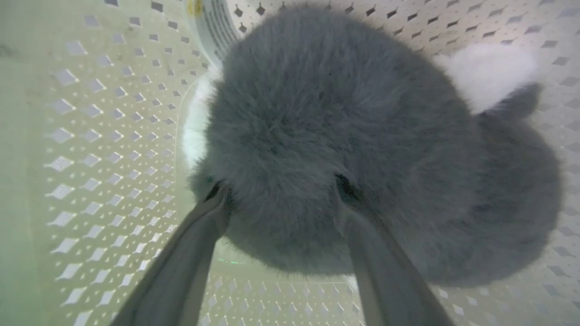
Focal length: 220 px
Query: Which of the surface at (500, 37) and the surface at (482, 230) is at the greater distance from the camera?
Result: the surface at (500, 37)
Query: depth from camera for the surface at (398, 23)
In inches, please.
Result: roughly 5.3 in
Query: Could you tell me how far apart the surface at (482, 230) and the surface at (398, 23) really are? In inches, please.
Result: roughly 4.9 in
